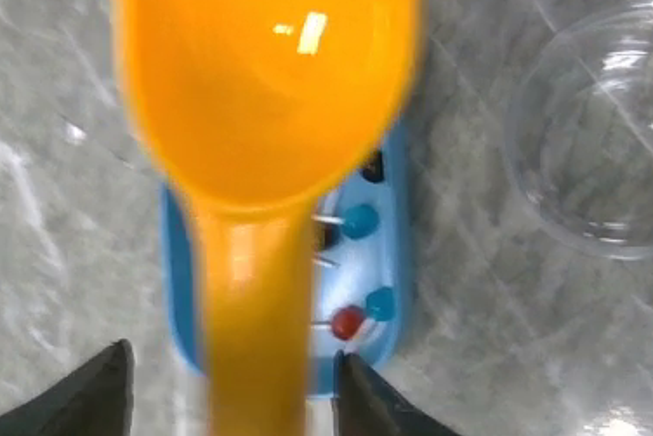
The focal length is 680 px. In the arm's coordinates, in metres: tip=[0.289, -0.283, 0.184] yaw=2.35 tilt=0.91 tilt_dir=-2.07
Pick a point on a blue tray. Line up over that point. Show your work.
Blue tray: at (375, 261)
Where the gripper would land: (232, 364)
Error right in the picture ≈ 0.000 m
Error up in the picture ≈ 0.025 m
Picture right, in the arm's axes = (cos(yaw), sin(yaw)) = (cos(2.35), sin(2.35)) = (-0.703, 0.711)
Picture up, in the arm's axes = (-sin(yaw), cos(yaw)) = (-0.711, -0.703)
Move = error right * picture right + error up * picture up = 0.000 * (-0.703, 0.711) + 0.025 * (-0.711, -0.703) = (-0.018, -0.018) m
Target = tip + move = (0.289, -0.283) + (-0.018, -0.018) = (0.271, -0.301) m
Distance to move = sqrt((-0.018)^2 + (-0.018)^2) = 0.025 m
Lined up already (within 0.02 m)? 0.025 >= 0.02, so no
